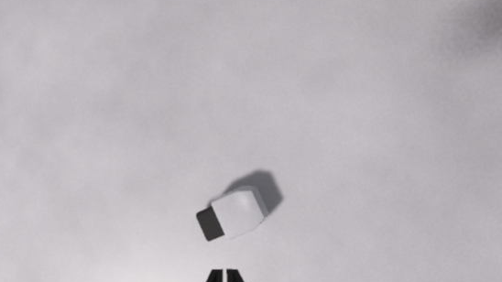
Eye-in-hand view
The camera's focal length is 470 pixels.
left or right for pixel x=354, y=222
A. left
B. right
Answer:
B
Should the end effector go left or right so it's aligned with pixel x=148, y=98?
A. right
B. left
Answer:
B
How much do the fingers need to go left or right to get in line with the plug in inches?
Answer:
Right by 0.2 inches.
